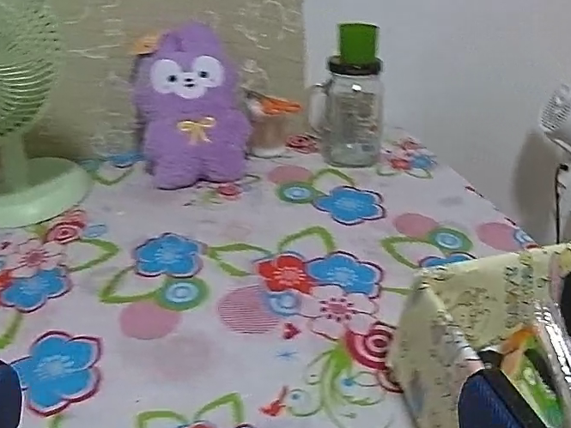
Say the purple plush toy is blown leftward. Does it drift toward the edge or the middle of the image? Answer: the edge
To push the purple plush toy off the nearer of the photo's left and right edges, which side of it do I poke, left or right? Answer: right
